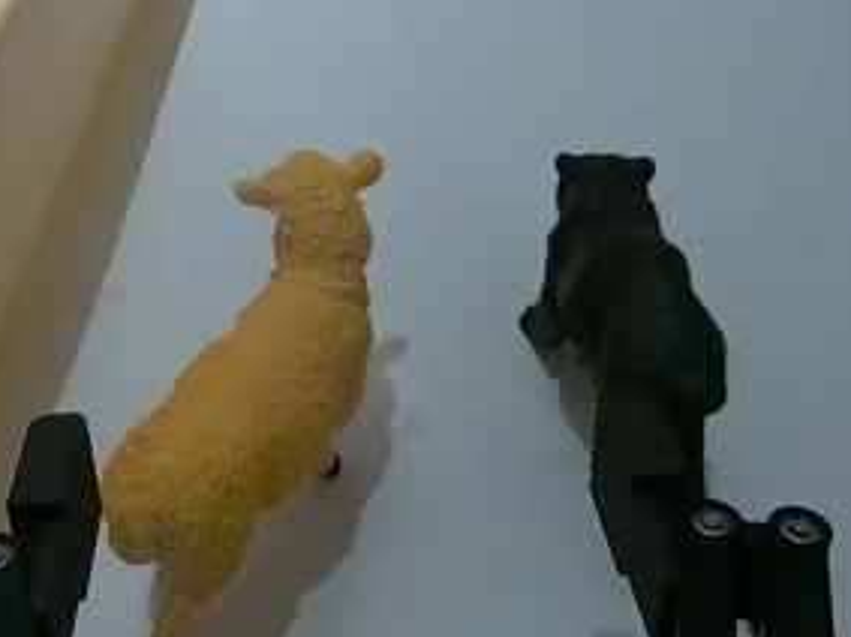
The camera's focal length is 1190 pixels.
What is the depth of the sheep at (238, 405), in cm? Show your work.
Actual span ≈ 3.1 cm
Edge pixels: (178, 377), (335, 452)
Span in the image = √((335 - 178)² + (452 - 377)²) = 174 px
Depth = focal length · actual span / span in the image = 1190 · 3.1 / 174 = 21.2 cm
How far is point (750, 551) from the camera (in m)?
0.149
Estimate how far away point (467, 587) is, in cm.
23.5
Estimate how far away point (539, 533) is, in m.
0.244
